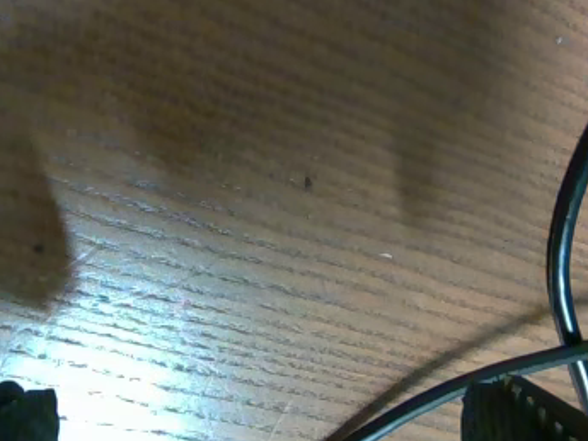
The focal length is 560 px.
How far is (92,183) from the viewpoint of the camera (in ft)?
0.346

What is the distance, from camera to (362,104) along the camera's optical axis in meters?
0.118

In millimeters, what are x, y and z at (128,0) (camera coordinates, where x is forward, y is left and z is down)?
(98, 30, -40)

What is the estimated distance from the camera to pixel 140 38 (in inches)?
3.97

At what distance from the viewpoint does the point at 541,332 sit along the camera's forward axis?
0.152 m

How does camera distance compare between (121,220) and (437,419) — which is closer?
(121,220)

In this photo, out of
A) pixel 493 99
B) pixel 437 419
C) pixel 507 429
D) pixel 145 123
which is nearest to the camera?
pixel 507 429

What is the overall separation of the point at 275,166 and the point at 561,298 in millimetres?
87

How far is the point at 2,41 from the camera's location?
9.4 cm

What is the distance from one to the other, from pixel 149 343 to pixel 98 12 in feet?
0.222

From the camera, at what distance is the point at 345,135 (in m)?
0.118

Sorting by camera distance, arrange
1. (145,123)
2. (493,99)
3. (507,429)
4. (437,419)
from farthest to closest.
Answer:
1. (437,419)
2. (493,99)
3. (145,123)
4. (507,429)

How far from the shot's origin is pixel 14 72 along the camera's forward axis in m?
0.096

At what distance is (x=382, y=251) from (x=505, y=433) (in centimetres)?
5.3

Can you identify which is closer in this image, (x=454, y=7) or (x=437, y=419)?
(x=454, y=7)

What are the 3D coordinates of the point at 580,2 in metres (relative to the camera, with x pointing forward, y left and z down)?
(0.126, -0.064, -0.049)

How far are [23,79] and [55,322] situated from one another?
4.9cm

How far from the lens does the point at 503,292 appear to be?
0.144 m

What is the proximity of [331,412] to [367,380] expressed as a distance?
1.2cm

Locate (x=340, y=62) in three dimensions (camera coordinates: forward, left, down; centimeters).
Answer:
(11.4, -0.9, -3.2)

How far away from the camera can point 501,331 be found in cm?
14.7
